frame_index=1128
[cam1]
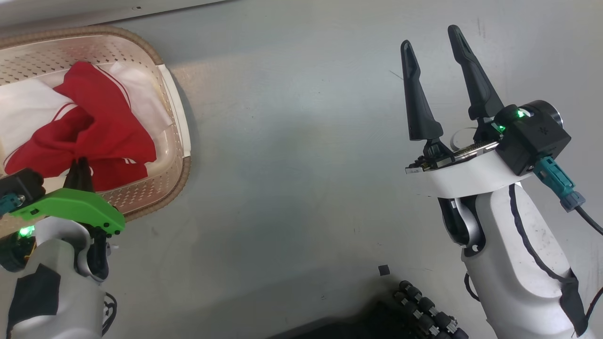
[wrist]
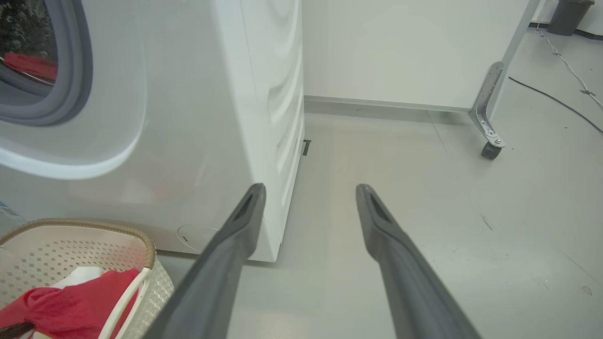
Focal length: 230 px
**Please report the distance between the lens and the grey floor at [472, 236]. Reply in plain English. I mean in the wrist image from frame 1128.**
Relative to the camera, the grey floor at [472, 236] sits at a depth of 47.9 cm.

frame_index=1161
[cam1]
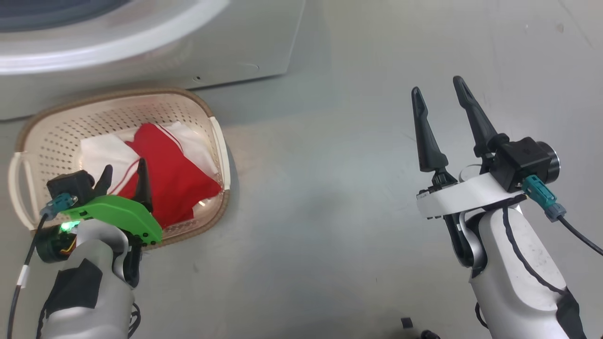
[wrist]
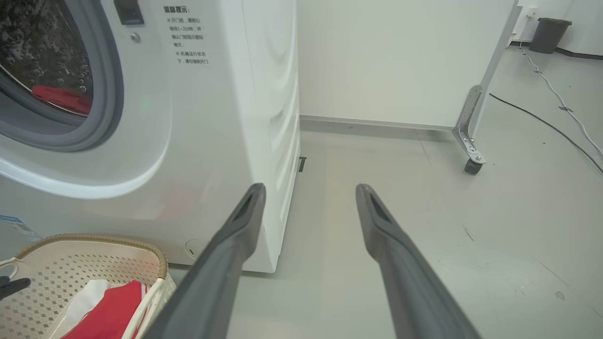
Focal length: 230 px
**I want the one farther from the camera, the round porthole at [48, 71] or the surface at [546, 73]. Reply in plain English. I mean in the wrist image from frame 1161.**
When the round porthole at [48, 71] and the surface at [546, 73] are compared by camera distance, the farther is the surface at [546, 73].

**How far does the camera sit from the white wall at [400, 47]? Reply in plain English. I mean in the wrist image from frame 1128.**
The estimated depth of the white wall at [400, 47] from the camera is 63.5 cm.

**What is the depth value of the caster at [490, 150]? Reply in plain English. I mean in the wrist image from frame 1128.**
The distance between the camera and the caster at [490, 150] comes out to 64.4 cm.

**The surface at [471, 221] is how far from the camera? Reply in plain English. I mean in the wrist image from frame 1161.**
The surface at [471, 221] has a depth from the camera of 57.5 cm.

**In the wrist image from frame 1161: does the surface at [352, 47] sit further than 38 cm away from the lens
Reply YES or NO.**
YES.

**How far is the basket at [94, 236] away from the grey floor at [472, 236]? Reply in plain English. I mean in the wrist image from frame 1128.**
The Euclidean distance from the basket at [94, 236] to the grey floor at [472, 236] measures 69.3 cm.

